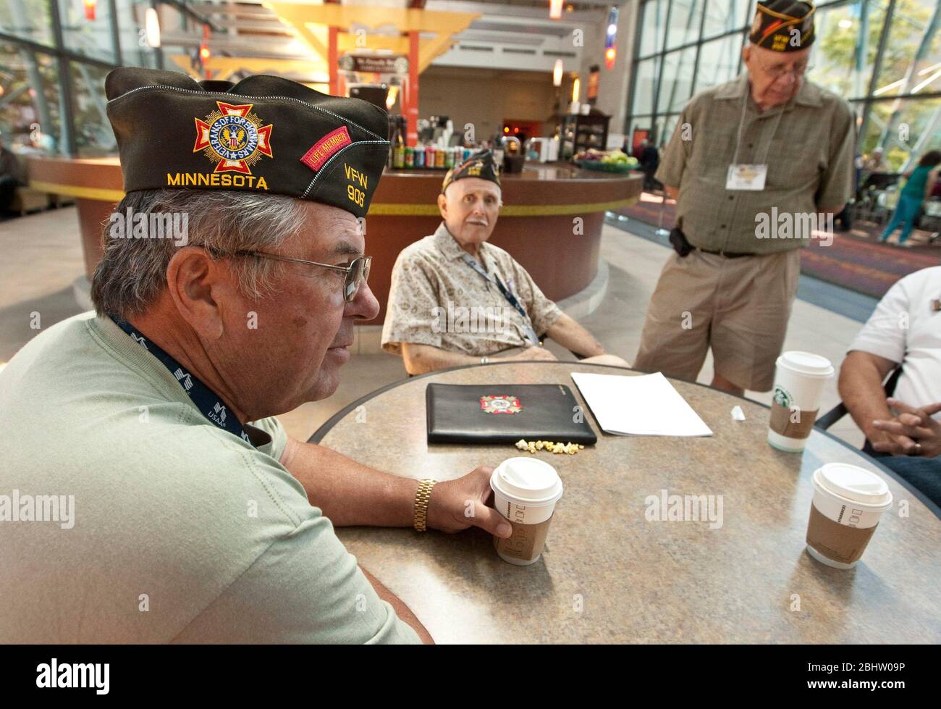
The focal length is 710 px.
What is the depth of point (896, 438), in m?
1.277
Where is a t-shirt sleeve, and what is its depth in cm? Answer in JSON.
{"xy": [301, 598], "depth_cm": 53.2}
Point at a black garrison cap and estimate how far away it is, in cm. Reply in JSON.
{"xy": [245, 137], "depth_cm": 66.5}
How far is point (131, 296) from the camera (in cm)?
65.7
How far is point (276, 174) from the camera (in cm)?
65.9
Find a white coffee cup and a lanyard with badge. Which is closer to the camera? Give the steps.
White coffee cup: pixel (524, 505), depth ≈ 75.3 cm
Lanyard with badge: pixel (189, 384), depth ≈ 67.4 cm
Compare the depths: 67.4 < 75.3
Answer: lanyard with badge
